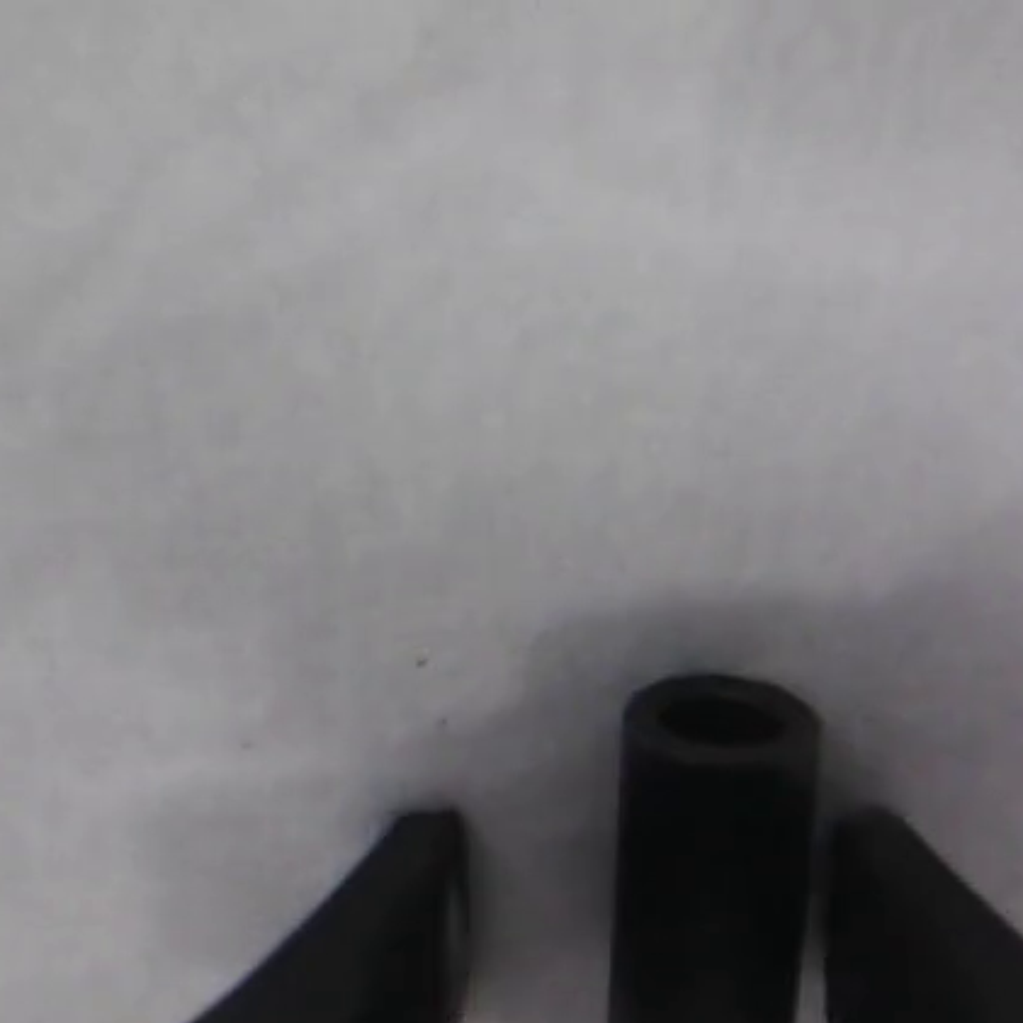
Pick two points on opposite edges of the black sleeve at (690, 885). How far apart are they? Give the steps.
Physical size ≈ 1.8 cm
Edges: (615, 882), (809, 891)
Size in pixels = √((809 - 615)² + (891 - 882)²) = 194 px
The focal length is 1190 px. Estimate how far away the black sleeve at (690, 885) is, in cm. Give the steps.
Depth = focal length × physical size / size in pixels = 1190 × 1.8 / 194 = 11.0 cm
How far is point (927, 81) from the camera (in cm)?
10.4
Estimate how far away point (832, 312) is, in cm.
11.0
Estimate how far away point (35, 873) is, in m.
0.125
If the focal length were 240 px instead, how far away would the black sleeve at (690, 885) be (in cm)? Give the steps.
Depth = focal length × physical size / size in pixels = 240 × 1.8 / 194 = 2.2 cm
